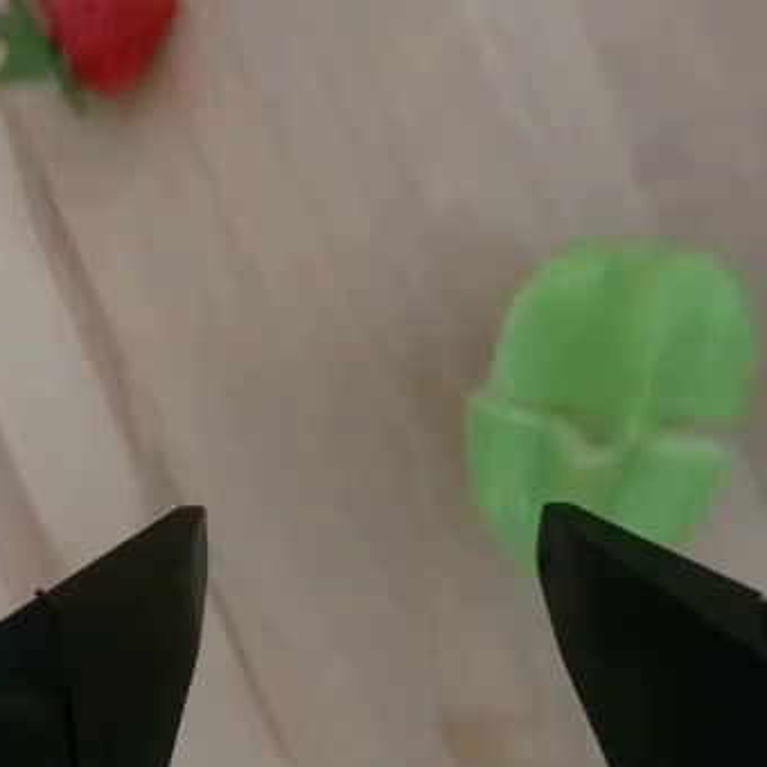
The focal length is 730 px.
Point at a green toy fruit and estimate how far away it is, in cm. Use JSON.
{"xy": [610, 398], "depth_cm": 13.7}
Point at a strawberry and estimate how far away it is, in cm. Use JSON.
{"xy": [80, 41], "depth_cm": 16.8}
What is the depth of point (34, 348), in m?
0.21
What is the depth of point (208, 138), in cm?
19.0
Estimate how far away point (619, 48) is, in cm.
16.0
